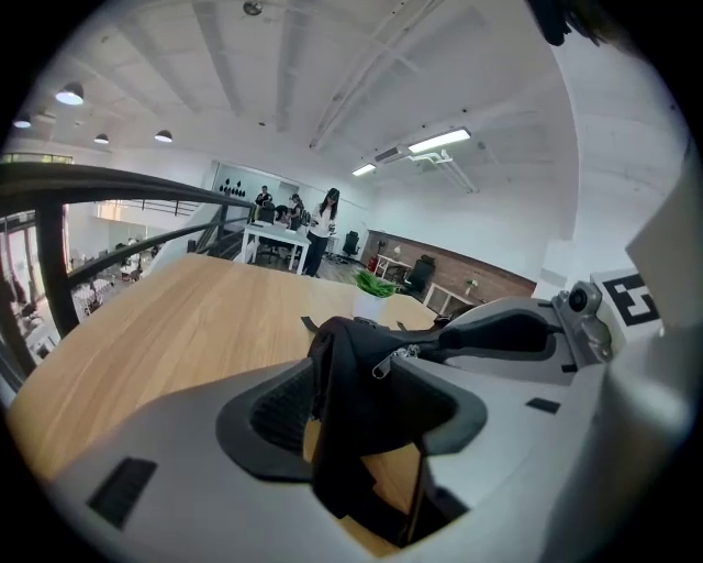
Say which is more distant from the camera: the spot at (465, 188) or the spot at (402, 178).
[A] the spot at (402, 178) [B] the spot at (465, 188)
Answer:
A
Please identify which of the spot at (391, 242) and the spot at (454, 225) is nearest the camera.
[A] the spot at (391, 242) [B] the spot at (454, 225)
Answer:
B
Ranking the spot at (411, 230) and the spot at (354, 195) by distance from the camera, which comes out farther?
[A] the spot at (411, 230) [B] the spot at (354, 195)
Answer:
B
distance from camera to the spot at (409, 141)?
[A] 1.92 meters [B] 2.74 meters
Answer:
B
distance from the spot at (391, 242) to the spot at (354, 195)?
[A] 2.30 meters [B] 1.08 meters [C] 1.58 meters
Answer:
A
